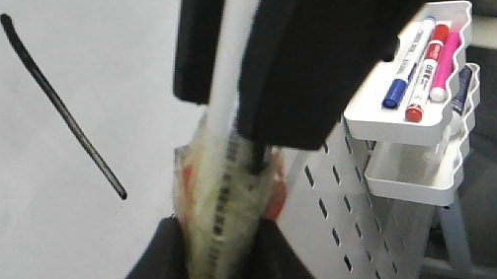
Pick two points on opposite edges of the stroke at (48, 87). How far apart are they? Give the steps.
True size ≈ 9.9 cm
Endpoints: (0, 16), (123, 199)
Size in pixels = √((123 − 0)² + (199 − 16)²) = 220 px
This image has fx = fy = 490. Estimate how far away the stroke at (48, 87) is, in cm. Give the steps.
Depth = focal length × true size ÷ size in pixels = 490 × 9.9 ÷ 220 = 22.1 cm
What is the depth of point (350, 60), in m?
0.09
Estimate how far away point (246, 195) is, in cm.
10.0
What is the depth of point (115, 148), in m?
0.23
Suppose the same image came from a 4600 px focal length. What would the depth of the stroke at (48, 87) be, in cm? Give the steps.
Depth = focal length × true size ÷ size in pixels = 4600 × 9.9 ÷ 220 = 207.0 cm
